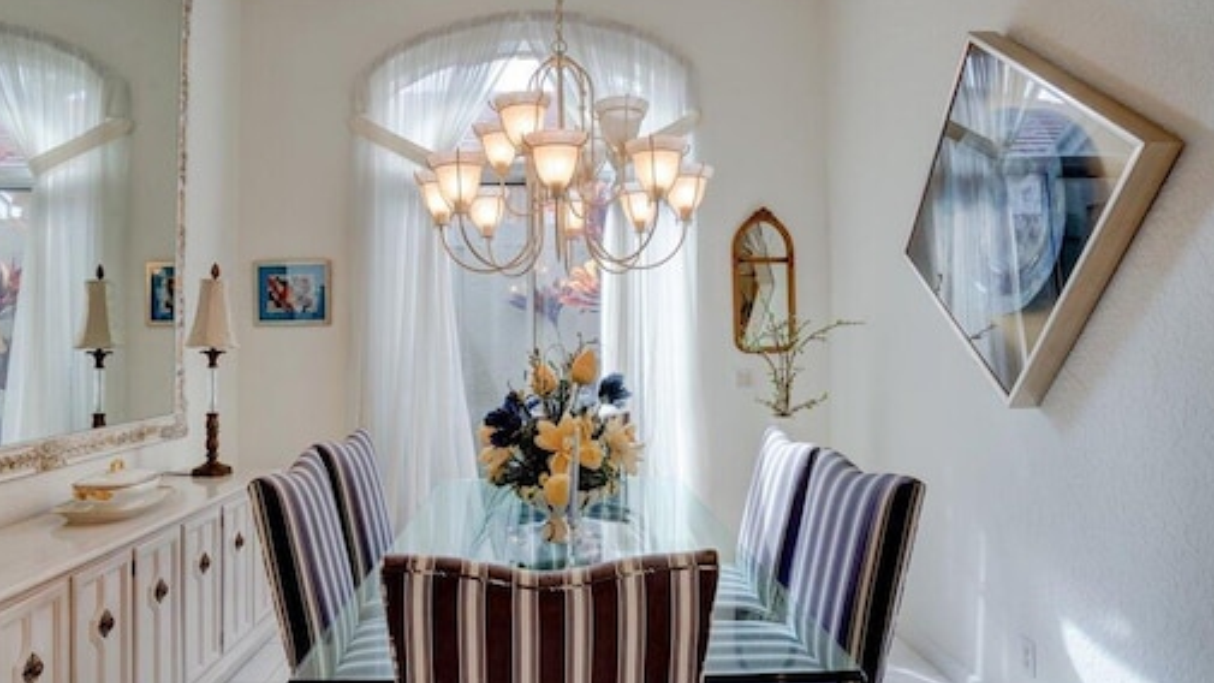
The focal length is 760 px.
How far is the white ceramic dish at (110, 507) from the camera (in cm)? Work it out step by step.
Edges: (56, 511), (172, 493)
Actual size ~ 35.6 cm
Apparent size = sqrt((172 - 56)**2 + (511 - 493)**2) = 117 px
Depth = focal length * actual size / apparent size = 760 * 35.6 / 117 = 231.2 cm
